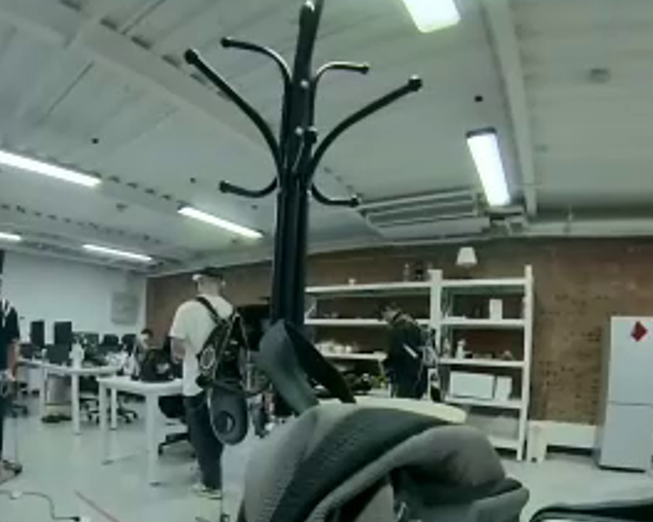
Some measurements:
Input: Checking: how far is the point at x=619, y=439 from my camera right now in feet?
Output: 8.4 ft.
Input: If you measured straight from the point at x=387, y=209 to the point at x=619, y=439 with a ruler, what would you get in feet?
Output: They're about 10.5 ft apart.
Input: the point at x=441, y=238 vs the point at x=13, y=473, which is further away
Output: The point at x=441, y=238 sits farther back.
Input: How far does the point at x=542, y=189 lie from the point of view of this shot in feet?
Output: Roughly 11.2 ft from the viewpoint.
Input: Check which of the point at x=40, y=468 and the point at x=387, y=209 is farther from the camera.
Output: The point at x=387, y=209 is the farther one.
